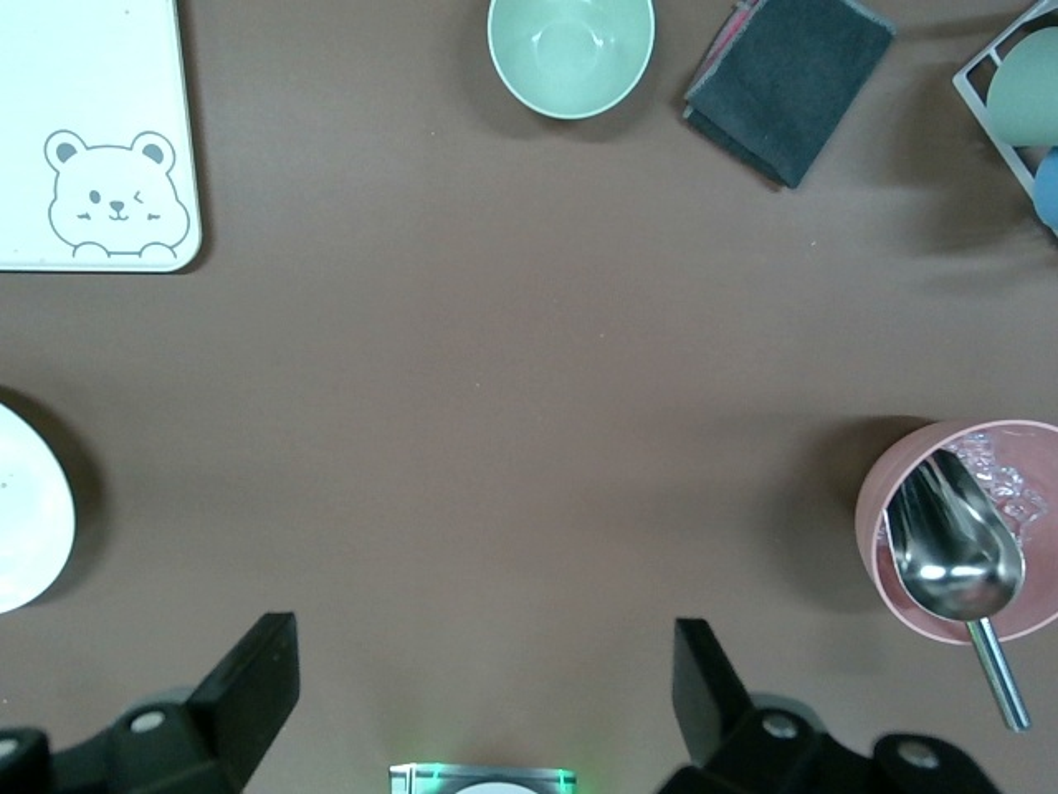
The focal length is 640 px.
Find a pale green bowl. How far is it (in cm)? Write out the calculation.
Position in the image: (571, 58)
Edges: (493, 59), (648, 59)
Size in pixels = 648 - 493 = 155 px
Actual size ≈ 11.5 cm
Distance from the camera = focal length * actual size / size in pixels = 640 * 11.5 / 155 = 47.5 cm
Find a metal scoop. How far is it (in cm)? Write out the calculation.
Position in the image: (961, 561)
Edges: (941, 618), (1024, 560)
Size in pixels = sqrt((1024 - 941)^2 + (618 - 560)^2) = 101 px
Actual size ≈ 7.9 cm
Distance from the camera = focal length * actual size / size in pixels = 640 * 7.9 / 101 = 50.1 cm
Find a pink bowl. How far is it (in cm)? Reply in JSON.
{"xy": [1027, 445], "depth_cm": 54.1}
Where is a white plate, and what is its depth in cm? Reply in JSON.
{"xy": [35, 488], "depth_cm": 57.2}
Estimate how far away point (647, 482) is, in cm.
59.1
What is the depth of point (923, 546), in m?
0.540
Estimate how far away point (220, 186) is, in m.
0.528
